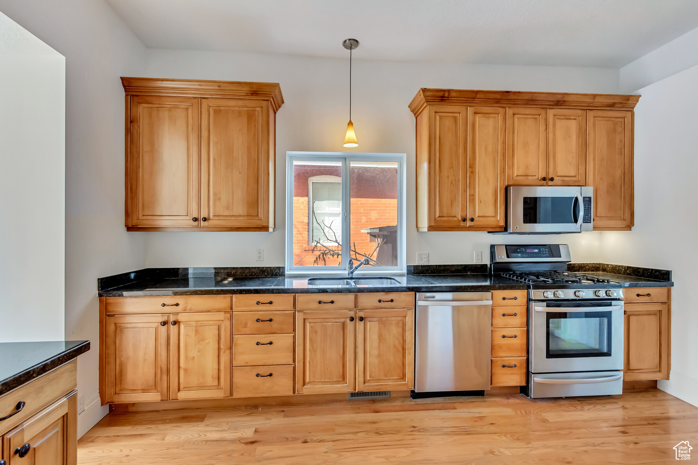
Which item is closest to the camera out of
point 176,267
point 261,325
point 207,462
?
point 207,462

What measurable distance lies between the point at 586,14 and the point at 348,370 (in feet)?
10.3

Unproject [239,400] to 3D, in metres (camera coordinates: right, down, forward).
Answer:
(-0.82, 1.26, 2.54)

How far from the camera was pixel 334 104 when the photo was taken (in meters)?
3.08

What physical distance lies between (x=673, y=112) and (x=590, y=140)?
59 centimetres

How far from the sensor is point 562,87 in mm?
3283

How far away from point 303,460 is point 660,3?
3794 mm

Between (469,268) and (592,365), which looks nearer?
(592,365)

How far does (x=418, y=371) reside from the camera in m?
2.56

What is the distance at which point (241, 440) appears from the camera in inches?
83.8

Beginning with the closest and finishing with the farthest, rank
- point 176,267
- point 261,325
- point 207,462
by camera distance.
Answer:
point 207,462 → point 261,325 → point 176,267

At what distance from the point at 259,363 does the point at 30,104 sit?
2.09 m

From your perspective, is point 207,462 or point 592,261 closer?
point 207,462

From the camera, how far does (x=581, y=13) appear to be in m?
2.45

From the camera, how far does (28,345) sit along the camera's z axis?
1.27 m

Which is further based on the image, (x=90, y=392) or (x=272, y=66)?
(x=272, y=66)

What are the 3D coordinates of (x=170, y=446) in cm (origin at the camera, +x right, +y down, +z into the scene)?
(-109, 131, 208)

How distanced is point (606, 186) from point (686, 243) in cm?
69

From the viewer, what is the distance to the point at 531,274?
3113 mm

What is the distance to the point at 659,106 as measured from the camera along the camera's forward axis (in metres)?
2.83

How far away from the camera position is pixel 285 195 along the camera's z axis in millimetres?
3041

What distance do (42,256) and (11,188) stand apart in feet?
1.31

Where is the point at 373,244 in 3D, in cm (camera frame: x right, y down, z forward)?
(23, 11, 319)
